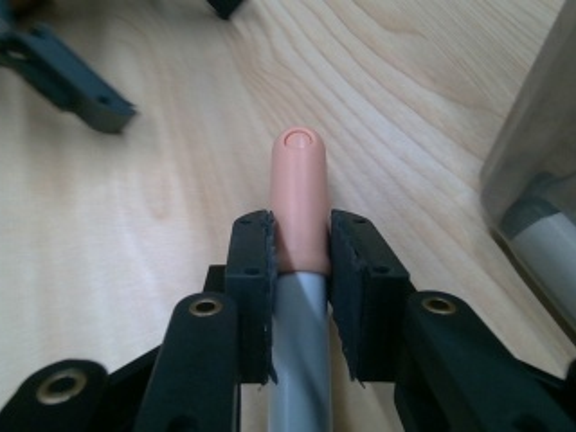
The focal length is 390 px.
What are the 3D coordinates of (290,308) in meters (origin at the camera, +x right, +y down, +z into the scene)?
(0.000, 0.020, 0.086)

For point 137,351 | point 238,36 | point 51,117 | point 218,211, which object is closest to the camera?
point 137,351

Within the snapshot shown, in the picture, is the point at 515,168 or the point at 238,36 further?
the point at 238,36

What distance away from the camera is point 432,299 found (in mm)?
69

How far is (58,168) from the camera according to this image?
0.142m

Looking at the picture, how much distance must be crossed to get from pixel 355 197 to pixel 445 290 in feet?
0.134

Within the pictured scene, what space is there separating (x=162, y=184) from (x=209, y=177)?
0.056 feet

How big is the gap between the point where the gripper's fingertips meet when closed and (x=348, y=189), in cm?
3.4

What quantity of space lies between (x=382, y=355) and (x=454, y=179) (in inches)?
3.35

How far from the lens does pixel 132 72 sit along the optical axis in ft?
0.557

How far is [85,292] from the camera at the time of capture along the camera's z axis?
11.8cm

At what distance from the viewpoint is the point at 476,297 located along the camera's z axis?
117 mm

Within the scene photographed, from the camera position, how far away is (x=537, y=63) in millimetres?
94

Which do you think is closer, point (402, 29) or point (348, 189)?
point (348, 189)

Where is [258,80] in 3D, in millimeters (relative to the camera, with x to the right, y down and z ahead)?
(-13, -58, 166)

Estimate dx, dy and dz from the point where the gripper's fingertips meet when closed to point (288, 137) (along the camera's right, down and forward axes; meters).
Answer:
(-0.003, -0.030, 0.007)

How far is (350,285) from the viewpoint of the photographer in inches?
3.13

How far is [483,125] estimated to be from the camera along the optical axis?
0.152 metres

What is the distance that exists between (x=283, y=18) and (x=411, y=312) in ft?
0.545

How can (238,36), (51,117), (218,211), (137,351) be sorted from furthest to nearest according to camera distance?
1. (238,36)
2. (51,117)
3. (218,211)
4. (137,351)

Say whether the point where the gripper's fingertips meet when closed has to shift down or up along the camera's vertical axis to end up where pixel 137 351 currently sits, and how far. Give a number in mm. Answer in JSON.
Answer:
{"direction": "down", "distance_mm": 32}

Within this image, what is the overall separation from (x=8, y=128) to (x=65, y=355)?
0.331 ft

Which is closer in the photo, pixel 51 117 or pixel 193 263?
pixel 193 263

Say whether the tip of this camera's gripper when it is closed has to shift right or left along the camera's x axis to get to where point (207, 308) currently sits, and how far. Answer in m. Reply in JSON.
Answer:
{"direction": "left", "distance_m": 0.017}

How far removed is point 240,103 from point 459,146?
86 mm

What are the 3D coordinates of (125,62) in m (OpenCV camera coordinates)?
(-0.074, -0.070, 0.173)

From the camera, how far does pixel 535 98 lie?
93 mm
